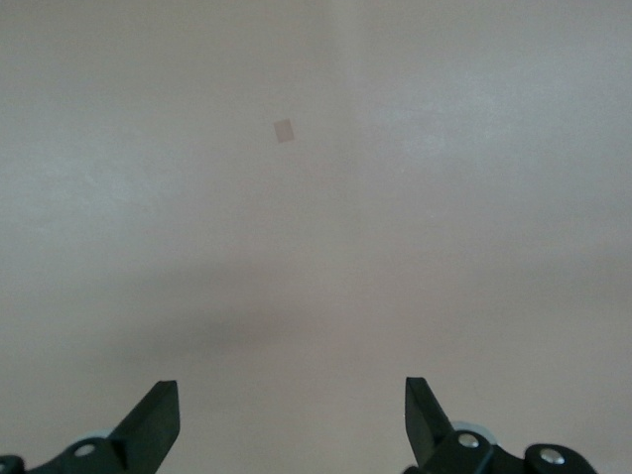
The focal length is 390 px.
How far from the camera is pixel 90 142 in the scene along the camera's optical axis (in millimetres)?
553

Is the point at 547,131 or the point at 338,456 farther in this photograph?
the point at 338,456

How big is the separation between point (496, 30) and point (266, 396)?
2.050 feet

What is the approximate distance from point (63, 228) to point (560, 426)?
2.692ft

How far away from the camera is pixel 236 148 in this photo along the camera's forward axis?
549mm

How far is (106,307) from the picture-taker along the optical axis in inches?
23.09

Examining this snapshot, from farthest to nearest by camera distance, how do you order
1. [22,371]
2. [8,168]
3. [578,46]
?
[22,371], [8,168], [578,46]

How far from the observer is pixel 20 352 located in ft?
1.97

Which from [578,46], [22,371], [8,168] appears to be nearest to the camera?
[578,46]

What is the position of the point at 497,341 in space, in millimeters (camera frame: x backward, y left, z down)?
(-575, -275, 159)

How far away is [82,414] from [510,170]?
75.6cm

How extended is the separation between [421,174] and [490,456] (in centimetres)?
48.2

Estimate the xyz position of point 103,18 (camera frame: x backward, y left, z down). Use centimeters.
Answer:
(-52.9, 29.2, -30.1)

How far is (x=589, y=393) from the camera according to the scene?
0.58 metres

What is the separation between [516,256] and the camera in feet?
1.83

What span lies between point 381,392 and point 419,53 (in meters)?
0.50

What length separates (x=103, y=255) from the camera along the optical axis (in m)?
0.57

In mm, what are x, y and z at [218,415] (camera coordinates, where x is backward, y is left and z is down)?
(-605, 154, 285)

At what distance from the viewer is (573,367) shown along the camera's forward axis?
57.7cm

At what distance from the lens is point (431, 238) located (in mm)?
557

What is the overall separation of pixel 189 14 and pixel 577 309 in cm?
70.0

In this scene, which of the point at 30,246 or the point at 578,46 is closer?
the point at 578,46

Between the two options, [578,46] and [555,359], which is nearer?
[578,46]
